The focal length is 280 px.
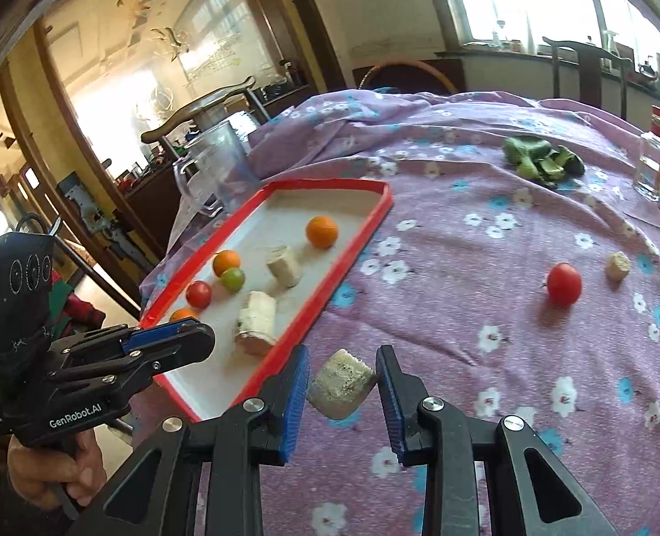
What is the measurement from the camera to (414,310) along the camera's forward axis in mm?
210

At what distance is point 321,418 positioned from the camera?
173 millimetres

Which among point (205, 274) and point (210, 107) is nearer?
point (205, 274)

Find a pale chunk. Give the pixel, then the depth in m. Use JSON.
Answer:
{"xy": [339, 383], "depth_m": 0.106}

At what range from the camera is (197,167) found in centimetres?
38.1

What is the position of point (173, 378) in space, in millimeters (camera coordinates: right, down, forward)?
(-168, 114, 241)

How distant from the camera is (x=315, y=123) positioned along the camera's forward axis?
0.454 metres

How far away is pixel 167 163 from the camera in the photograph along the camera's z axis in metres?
1.030

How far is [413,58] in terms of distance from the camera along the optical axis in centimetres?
128.2

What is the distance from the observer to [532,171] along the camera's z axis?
10.16 inches

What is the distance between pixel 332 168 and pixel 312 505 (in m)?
0.409

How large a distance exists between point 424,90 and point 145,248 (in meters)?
1.783

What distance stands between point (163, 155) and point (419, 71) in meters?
1.497

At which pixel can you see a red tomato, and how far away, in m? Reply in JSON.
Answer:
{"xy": [564, 283], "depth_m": 0.151}

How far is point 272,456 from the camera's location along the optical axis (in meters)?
0.062

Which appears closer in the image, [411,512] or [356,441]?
[411,512]

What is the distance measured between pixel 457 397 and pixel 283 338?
0.430 feet

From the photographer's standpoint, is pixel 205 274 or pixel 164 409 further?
pixel 205 274

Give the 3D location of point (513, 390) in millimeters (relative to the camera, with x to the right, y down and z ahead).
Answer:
(120, 79, 137)

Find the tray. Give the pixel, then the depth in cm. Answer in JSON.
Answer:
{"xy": [360, 238], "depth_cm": 25.7}
